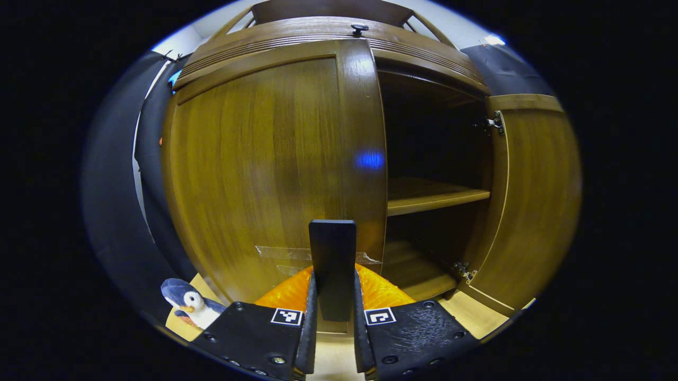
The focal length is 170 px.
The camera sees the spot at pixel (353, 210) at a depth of 16.3 centimetres.
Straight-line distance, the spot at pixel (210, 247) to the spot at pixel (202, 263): 5.1 centimetres.
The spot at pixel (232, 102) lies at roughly 13.0 centimetres from the camera.
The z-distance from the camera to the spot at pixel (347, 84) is 13.3 centimetres.
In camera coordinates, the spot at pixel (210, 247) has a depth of 16.8 centimetres.
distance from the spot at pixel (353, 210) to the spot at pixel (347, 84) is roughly 14.2 centimetres
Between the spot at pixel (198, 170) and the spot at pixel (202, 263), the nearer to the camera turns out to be the spot at pixel (198, 170).
